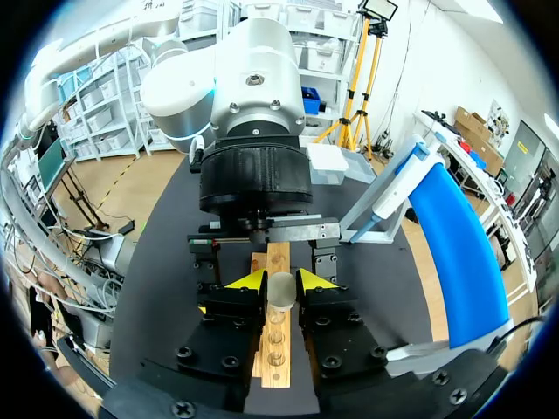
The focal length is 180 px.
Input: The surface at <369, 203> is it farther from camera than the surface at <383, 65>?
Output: Nope
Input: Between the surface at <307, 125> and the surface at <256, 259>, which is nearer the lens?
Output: That's the surface at <256, 259>.
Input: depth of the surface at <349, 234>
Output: It's about 39.7 cm away.
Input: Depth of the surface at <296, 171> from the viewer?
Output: 9.1 cm, roughly.
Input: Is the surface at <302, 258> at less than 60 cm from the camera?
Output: Yep
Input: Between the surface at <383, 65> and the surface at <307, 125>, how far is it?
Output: ~128.4 cm
